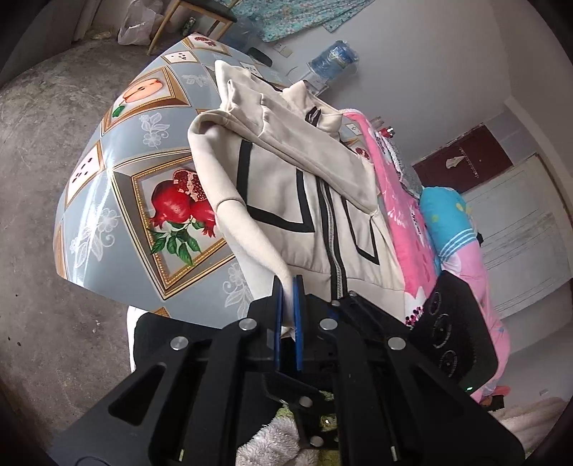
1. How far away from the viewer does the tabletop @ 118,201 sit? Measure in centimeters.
15.3 cm
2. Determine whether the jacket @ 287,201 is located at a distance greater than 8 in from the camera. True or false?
true
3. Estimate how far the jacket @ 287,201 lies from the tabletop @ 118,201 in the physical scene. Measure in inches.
8.6 in
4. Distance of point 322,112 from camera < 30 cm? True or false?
false
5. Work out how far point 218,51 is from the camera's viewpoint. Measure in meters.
0.382 m
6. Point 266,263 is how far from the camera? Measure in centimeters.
12.7 cm
